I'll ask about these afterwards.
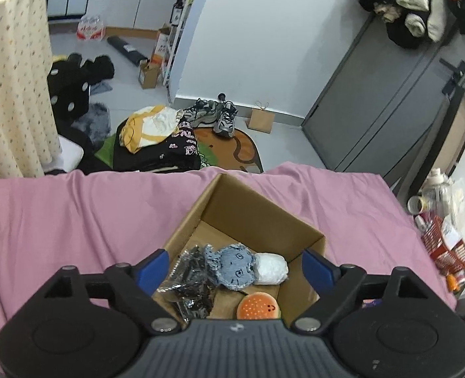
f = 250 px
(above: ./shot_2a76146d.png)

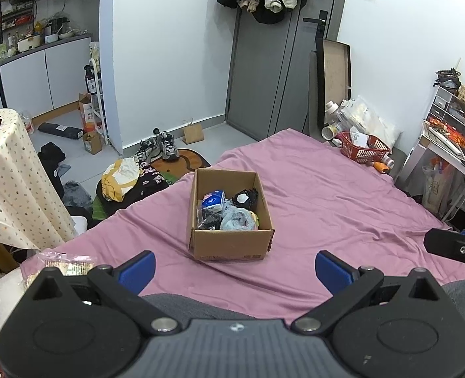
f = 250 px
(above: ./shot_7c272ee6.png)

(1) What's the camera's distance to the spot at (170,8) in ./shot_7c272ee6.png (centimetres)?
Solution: 109
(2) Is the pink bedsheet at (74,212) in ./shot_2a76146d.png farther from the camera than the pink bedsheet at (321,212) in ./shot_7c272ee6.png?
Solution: No.
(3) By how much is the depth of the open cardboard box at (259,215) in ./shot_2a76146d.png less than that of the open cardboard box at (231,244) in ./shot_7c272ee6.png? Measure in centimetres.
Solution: 15
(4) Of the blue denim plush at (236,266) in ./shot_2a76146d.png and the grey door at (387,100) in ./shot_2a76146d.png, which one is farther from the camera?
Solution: grey door
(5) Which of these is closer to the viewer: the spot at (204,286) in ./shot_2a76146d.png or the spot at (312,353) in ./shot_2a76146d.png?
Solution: spot at (312,353) in ./shot_2a76146d.png
